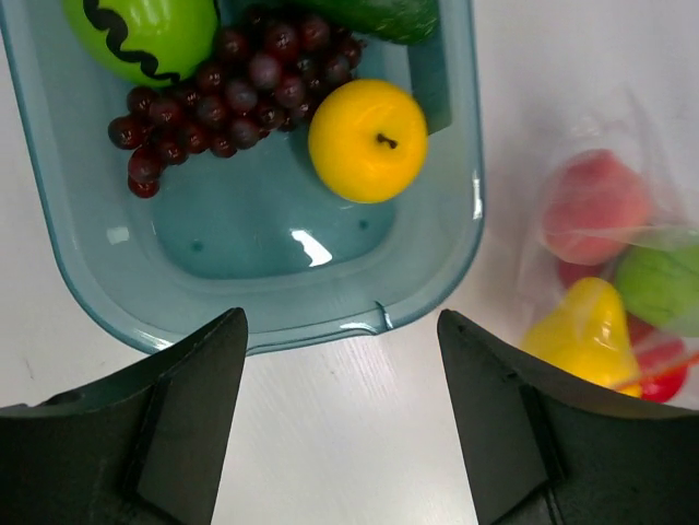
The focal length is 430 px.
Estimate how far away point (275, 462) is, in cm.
34.5
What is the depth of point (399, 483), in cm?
37.2
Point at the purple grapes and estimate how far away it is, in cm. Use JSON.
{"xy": [218, 98], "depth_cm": 25.8}
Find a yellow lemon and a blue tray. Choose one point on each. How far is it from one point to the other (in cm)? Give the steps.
Yellow lemon: at (366, 140), depth ≈ 26.5 cm
Blue tray: at (98, 273), depth ≈ 23.1 cm
Gap in the image plane ≈ 16.9 cm
Depth gap = 26.5 - 23.1 = 3.4 cm
Total distance = √(gap in the image plane² + depth gap²) = √(16.9² + 3.4²) = 17.2 cm
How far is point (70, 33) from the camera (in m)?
0.236
